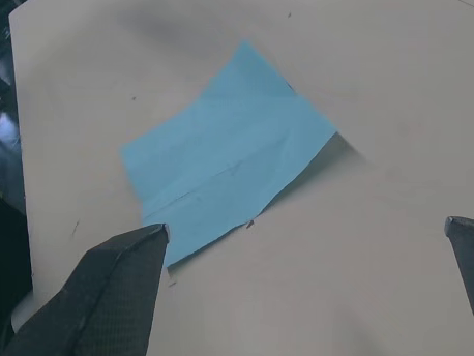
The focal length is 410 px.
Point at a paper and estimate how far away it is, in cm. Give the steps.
Position in the image: (205, 172)
Edge pixels: (143, 221), (293, 92)
Span in pixels = √((293 − 143)² + (221 − 92)²) = 198 px
Actual span ≈ 14.3 cm
Depth = focal length × actual span / span in pixels = 410 × 14.3 / 198 = 29.6 cm
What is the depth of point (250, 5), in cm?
38.8
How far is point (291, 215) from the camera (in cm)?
24.5
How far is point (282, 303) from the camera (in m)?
0.216
